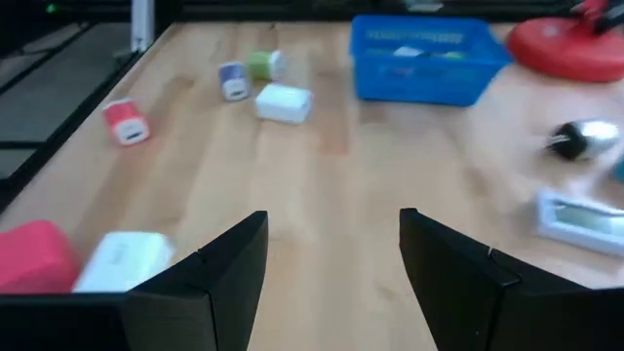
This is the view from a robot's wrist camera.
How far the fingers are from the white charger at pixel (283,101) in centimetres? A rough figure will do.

23

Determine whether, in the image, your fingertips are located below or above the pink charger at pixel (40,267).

above

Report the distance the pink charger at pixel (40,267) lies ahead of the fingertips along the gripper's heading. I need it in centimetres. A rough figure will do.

5

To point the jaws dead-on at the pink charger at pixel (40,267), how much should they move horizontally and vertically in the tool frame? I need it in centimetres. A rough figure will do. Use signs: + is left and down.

(17, 6)

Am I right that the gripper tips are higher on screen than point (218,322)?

yes

